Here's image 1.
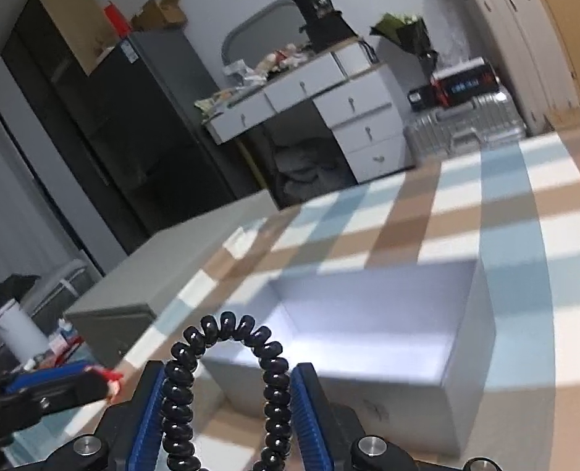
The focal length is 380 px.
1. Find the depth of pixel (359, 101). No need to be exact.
165 cm
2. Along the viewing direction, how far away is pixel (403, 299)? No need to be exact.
26 cm
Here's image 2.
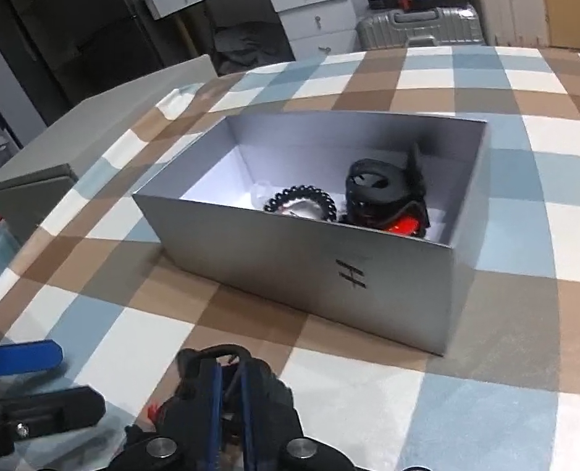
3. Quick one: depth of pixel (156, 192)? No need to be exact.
23 cm
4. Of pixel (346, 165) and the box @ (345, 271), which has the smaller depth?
the box @ (345, 271)
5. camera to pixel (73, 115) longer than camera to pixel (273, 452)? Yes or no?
yes
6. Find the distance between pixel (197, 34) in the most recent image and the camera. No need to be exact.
194 cm
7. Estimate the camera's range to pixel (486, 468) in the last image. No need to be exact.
11 cm
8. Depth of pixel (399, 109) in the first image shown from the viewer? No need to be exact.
164 cm
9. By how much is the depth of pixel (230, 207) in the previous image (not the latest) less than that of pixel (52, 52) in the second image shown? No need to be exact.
116 cm
